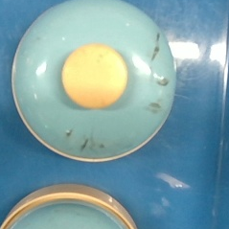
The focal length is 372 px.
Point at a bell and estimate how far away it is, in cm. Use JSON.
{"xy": [94, 78], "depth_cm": 11.3}
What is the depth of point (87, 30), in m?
0.120
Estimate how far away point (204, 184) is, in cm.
15.9
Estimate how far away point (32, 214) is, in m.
0.140
